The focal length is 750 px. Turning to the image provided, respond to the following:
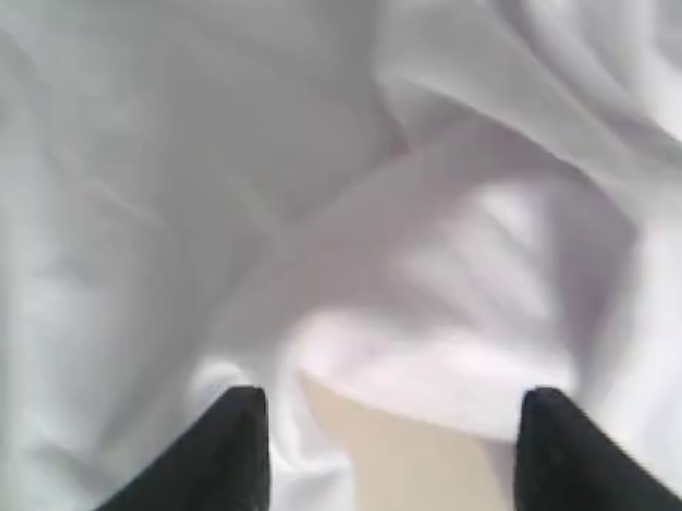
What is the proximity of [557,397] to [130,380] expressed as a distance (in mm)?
160

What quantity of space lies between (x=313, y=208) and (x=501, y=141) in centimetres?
6.3

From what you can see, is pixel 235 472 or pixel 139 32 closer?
pixel 235 472

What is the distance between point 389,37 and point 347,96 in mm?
24

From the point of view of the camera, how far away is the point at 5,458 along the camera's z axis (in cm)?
24.3

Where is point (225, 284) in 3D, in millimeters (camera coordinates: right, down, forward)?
(-37, 9, 243)

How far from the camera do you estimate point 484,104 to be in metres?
0.229

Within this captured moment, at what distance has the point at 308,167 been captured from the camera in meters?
0.246

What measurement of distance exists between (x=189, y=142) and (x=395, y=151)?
67 mm

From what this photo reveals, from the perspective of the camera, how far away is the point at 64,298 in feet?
0.791

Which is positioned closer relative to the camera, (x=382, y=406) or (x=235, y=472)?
(x=235, y=472)

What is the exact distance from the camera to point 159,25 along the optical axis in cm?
25.0

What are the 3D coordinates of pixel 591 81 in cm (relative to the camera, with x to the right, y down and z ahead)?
(7.8, -5.4, 23.0)

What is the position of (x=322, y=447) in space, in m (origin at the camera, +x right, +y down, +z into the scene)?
(-0.005, 0.058, 0.230)

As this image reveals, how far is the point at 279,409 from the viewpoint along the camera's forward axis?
0.212m

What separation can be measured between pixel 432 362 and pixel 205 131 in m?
0.106

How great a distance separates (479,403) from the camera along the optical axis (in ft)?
0.718

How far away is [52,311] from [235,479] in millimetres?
162

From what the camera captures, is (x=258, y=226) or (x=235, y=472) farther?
(x=258, y=226)

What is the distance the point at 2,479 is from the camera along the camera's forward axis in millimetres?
242

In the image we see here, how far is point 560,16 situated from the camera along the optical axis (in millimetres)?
233
